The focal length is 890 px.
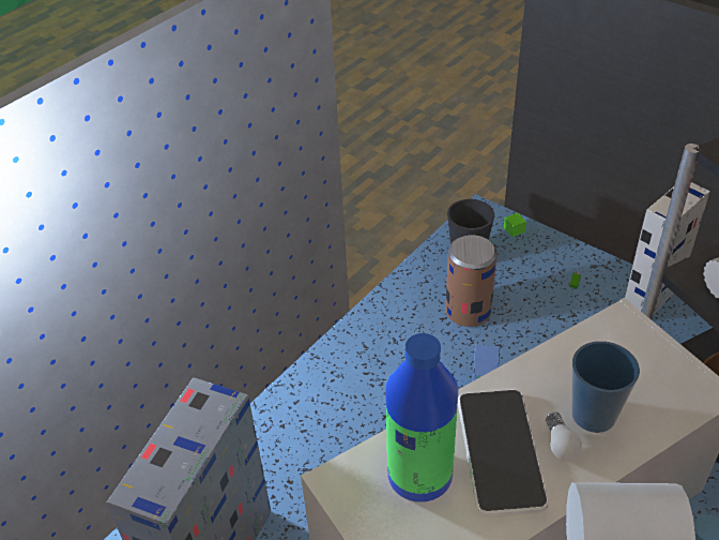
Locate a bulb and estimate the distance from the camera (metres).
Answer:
(563, 438), 0.866 metres

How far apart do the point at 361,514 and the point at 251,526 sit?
206mm

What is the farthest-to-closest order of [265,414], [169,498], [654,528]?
[265,414], [169,498], [654,528]

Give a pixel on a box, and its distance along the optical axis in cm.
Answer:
(196,473), 83.5 cm

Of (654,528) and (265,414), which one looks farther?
(265,414)

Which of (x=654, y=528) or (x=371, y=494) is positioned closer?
(x=654, y=528)

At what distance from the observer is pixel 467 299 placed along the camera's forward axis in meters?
1.210

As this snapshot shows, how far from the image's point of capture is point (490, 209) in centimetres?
130.0

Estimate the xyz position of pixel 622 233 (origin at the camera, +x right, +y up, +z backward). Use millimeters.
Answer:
(441, 62, -1476)

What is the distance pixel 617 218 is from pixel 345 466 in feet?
2.560

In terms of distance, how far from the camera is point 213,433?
2.844ft

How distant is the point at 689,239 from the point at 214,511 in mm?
731

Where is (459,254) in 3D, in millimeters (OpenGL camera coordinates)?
(134, 21, -1183)

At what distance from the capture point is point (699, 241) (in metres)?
1.385

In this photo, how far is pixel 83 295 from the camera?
128.0 centimetres

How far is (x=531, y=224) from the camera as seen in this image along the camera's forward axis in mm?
1406

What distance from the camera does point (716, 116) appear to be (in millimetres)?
1243

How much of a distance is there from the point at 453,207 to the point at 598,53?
0.316m

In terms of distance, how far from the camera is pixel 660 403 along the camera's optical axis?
0.929 m
